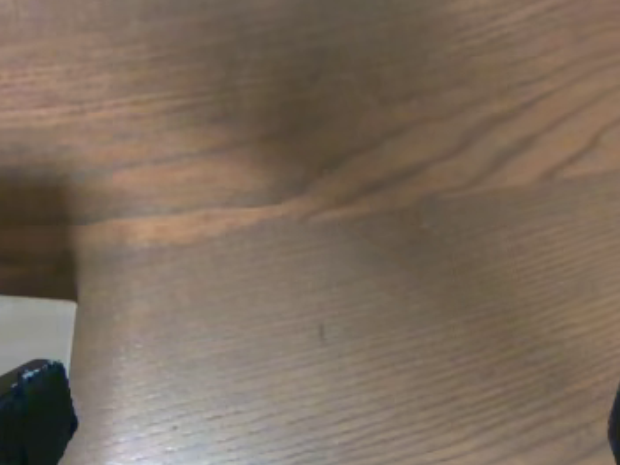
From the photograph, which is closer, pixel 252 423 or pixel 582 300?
pixel 252 423

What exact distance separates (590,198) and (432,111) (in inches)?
4.43

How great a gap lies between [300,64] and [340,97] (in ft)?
0.10

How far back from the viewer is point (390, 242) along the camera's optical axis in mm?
327

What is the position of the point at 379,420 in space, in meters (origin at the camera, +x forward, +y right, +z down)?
(0.312, 0.038, 0.101)

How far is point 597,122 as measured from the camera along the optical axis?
354mm

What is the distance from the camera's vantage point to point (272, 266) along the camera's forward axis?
317 mm

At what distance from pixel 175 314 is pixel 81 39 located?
0.539 ft

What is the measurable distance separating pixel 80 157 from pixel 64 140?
0.52 inches

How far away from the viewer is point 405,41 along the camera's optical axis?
0.35m

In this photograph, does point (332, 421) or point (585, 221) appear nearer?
point (332, 421)

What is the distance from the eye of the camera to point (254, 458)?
0.30 m

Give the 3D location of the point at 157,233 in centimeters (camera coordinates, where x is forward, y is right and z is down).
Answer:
(31.3, -8.2, 0.0)

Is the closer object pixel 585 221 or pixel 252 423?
pixel 252 423

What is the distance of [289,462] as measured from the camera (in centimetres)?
30.4

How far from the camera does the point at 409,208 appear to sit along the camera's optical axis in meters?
0.33

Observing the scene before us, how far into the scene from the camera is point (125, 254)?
1.015 ft

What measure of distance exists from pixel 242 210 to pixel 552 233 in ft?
0.61

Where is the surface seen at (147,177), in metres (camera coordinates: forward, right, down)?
(0.317, -0.089, -0.031)

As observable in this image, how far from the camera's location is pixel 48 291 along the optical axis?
0.30 metres

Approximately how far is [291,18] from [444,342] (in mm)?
211
